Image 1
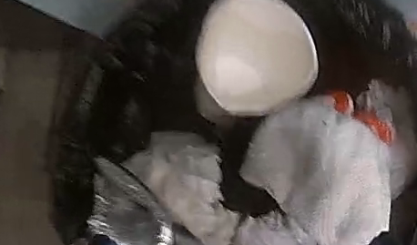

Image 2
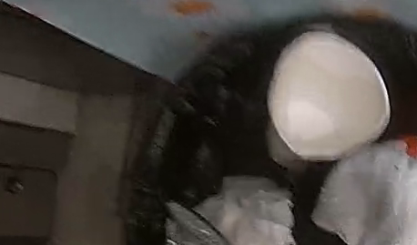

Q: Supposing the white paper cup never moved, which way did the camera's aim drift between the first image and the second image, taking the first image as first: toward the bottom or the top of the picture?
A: the top
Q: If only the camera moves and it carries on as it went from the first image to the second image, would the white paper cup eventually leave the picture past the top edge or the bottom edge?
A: the bottom edge
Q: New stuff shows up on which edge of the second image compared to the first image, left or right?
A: left
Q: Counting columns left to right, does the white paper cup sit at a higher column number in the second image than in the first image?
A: yes
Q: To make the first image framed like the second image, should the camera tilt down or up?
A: up
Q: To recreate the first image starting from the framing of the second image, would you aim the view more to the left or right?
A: right
